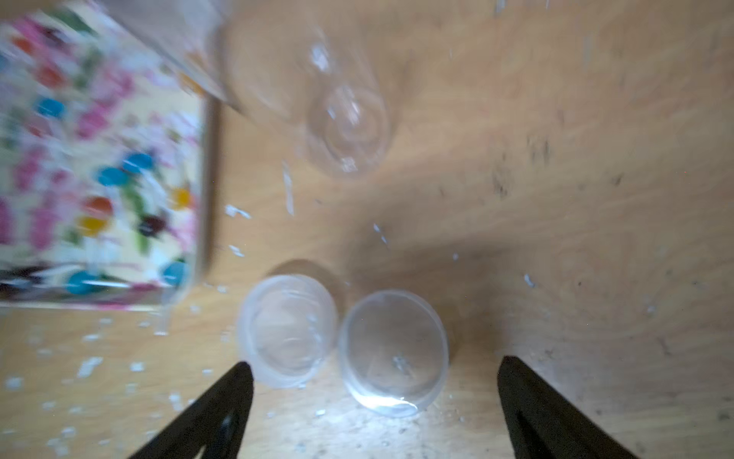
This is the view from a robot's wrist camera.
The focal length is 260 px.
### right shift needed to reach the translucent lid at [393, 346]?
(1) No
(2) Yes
2

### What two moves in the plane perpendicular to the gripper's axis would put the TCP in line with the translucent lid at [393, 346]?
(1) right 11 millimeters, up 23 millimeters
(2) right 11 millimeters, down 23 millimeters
2

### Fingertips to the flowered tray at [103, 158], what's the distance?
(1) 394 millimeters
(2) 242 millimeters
2

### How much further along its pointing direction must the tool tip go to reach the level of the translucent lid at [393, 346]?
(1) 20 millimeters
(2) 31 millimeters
2

